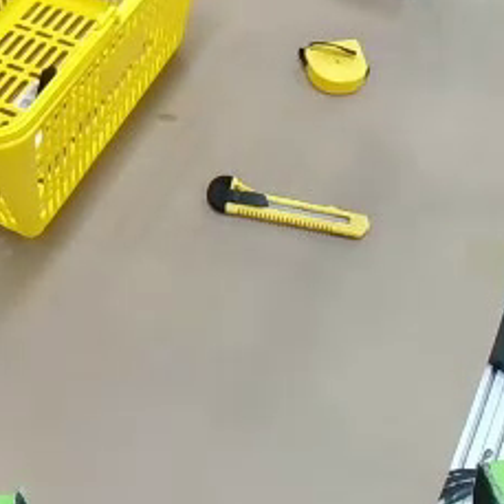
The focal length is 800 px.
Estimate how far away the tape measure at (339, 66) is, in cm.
81.3
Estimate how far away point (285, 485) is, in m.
0.58
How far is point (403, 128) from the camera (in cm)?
76.1
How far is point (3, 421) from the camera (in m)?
0.60
